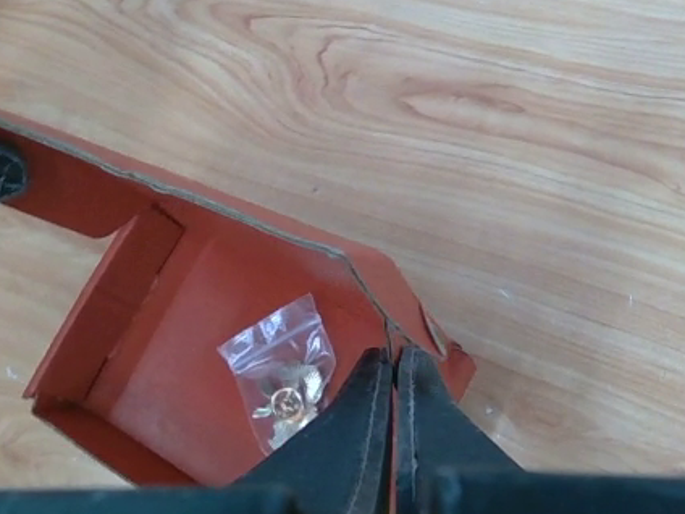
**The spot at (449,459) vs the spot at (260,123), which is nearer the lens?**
I'd say the spot at (449,459).

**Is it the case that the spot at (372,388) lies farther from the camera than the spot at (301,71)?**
No.

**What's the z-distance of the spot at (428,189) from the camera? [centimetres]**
Estimated at 25.7 centimetres.

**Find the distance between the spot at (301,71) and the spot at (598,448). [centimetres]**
About 18.6 centimetres.

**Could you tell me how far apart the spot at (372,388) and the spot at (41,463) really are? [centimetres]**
Somewhere around 20.3 centimetres.

